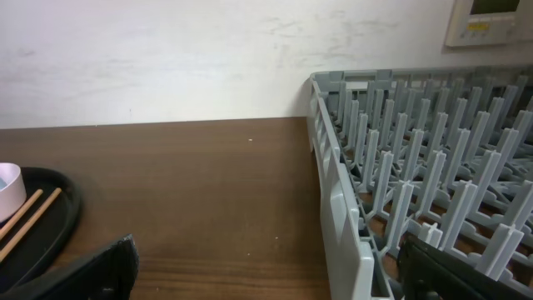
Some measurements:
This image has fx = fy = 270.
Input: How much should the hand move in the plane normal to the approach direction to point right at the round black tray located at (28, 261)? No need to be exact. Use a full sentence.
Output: Move the gripper 26 centimeters to the left and 17 centimeters down.
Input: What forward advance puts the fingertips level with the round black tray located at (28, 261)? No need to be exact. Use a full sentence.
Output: Ignoring sideways offset, the round black tray located at (28, 261) is ahead of the fingertips along the approach axis by 15 centimeters.
